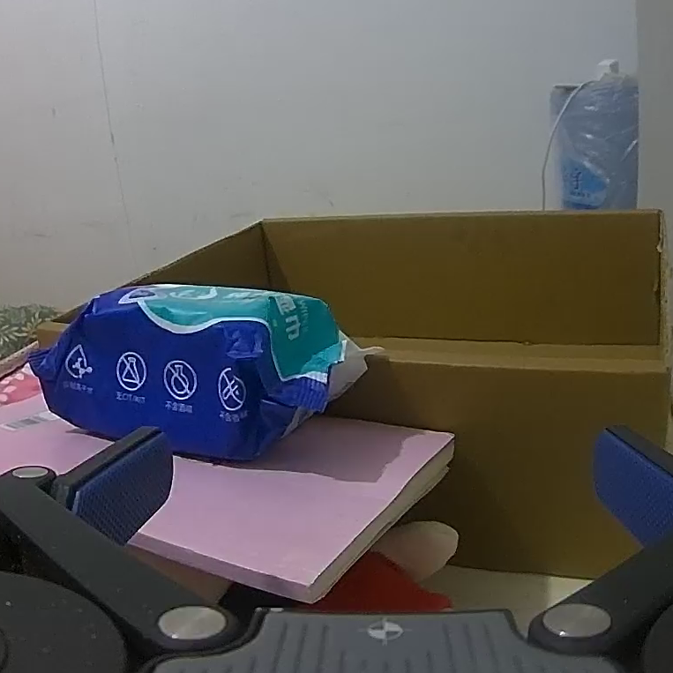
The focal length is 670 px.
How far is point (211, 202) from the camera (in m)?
1.500
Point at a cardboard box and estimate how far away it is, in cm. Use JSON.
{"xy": [520, 331], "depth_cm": 52.1}
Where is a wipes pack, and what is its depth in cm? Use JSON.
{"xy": [216, 366], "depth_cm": 24.1}
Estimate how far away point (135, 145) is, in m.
1.520
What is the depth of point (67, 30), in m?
1.489
